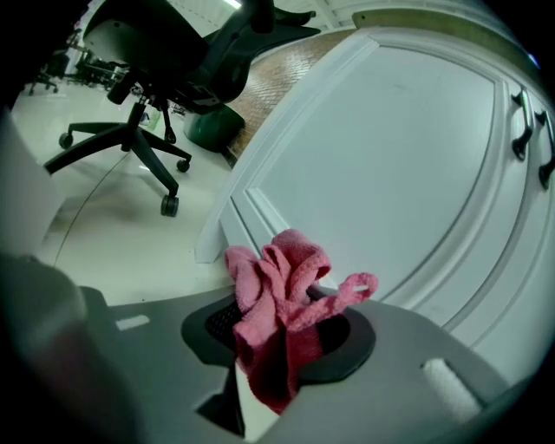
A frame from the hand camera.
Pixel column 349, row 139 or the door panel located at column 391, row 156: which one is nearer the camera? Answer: Pretty sure it's the door panel located at column 391, row 156.
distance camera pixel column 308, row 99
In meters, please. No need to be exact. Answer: It's roughly 0.15 m from the lens.
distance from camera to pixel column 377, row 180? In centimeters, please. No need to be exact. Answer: Roughly 9 cm.
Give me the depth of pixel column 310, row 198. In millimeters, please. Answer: Close to 130 mm.
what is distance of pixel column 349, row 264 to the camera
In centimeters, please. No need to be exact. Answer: Looks like 10 cm.
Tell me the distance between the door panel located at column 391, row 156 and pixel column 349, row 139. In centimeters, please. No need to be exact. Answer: Around 5 cm, point to point.
